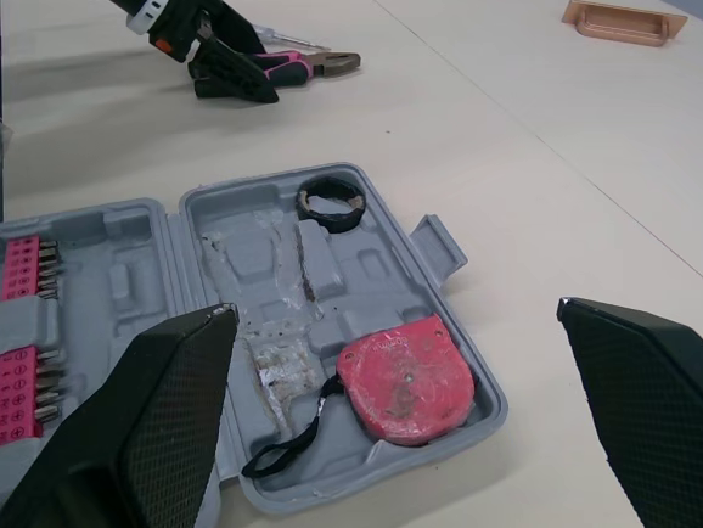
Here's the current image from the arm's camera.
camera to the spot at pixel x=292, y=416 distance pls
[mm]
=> I'd say 214 mm.
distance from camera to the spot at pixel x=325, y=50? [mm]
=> Looks like 490 mm.
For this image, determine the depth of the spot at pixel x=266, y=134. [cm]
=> Around 38.1 cm.
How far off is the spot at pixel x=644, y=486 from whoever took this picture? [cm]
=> 7.4 cm from the camera.
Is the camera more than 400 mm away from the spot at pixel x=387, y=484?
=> No
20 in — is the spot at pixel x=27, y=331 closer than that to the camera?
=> Yes
